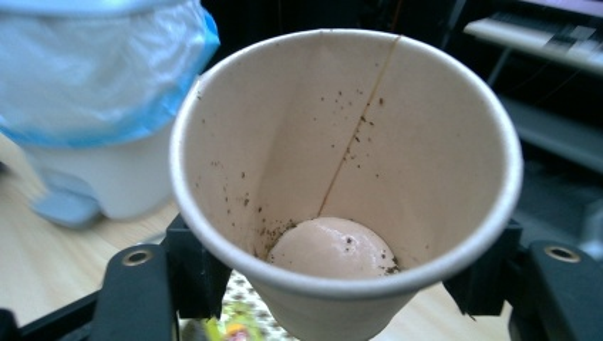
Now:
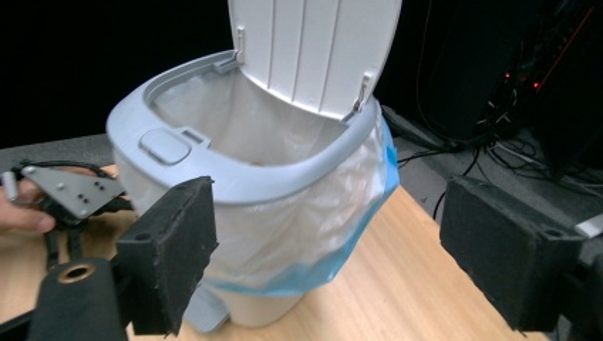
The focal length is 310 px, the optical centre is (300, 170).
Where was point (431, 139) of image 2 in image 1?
hidden
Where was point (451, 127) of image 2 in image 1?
hidden
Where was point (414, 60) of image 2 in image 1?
hidden
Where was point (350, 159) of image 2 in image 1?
[167, 8]
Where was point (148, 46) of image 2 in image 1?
out of view
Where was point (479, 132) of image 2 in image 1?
hidden
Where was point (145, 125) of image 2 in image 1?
out of view
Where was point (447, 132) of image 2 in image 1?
hidden
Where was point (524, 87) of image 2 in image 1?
hidden
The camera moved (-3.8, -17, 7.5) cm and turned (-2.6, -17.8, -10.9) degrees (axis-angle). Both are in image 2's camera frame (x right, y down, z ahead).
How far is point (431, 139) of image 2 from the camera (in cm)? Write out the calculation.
In image 1: hidden, so can't triangulate
Estimated depth ≈ 174.7 cm
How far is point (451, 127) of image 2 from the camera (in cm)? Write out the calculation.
In image 1: hidden, so can't triangulate
Estimated depth ≈ 163.4 cm
